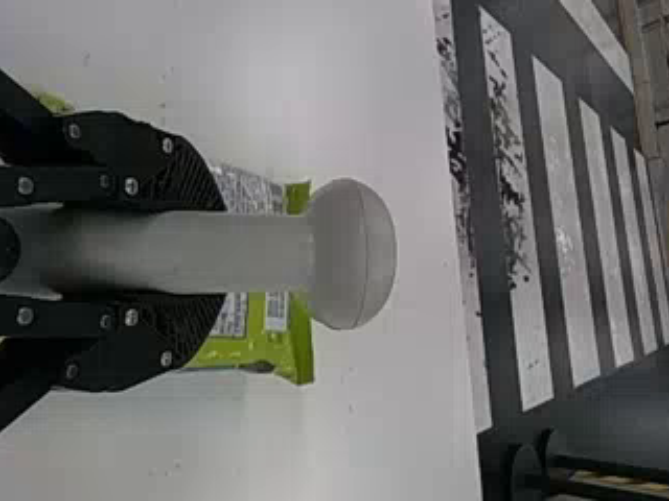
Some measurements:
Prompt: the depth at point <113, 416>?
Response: Looks like 290 millimetres.

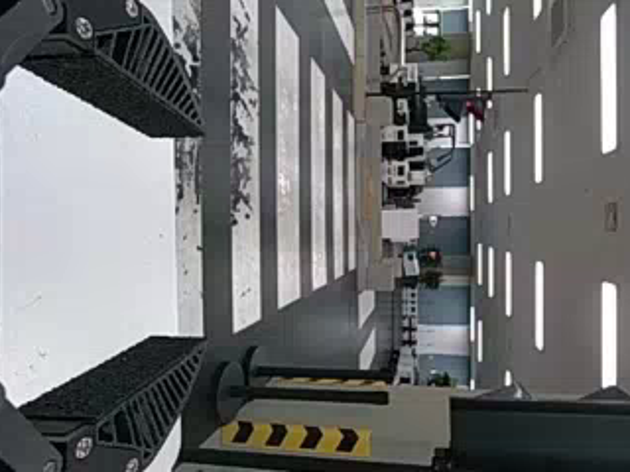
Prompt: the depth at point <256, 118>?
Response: Looks like 2828 millimetres.

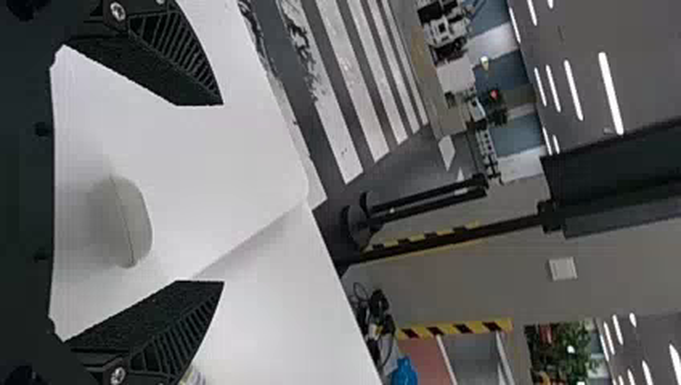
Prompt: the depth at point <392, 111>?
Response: Looks like 4112 millimetres.

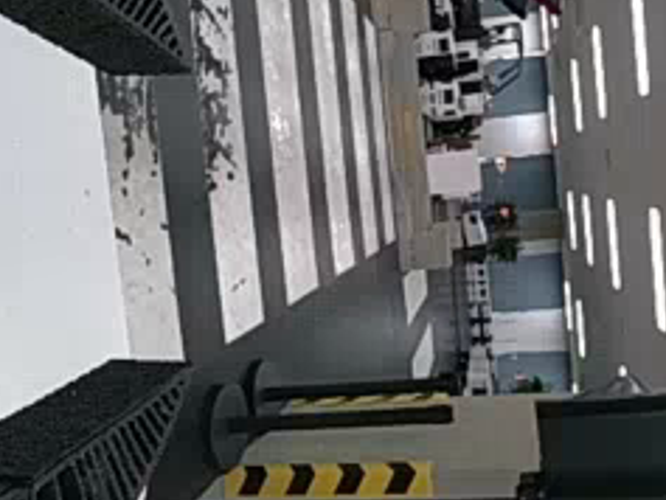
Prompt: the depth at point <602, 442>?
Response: Looks like 1403 millimetres.

